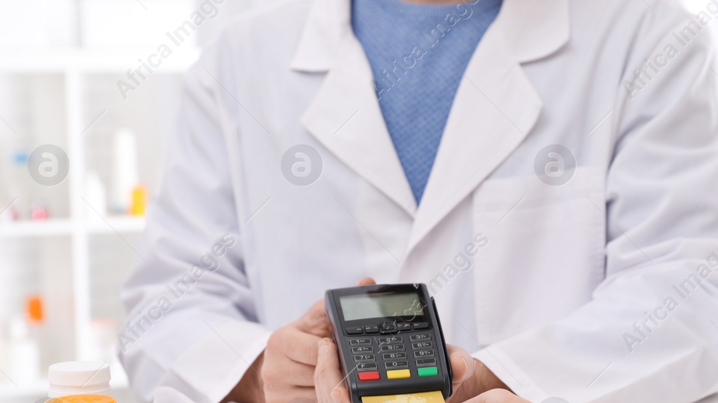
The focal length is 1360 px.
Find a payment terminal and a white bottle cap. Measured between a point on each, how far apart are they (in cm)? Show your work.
Payment terminal: pixel (391, 352), depth ≈ 94.9 cm
White bottle cap: pixel (79, 379), depth ≈ 88.5 cm
Difference in the image plane ≈ 20.1 cm
Depth difference = 94.9 − 88.5 = 6.4 cm
Distance = √(difference in the image plane² + depth difference²) = √(20.1² + 6.4²) = 21.1 cm
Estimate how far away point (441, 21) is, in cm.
132.2
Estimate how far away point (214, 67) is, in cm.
132.6
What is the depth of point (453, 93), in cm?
129.3
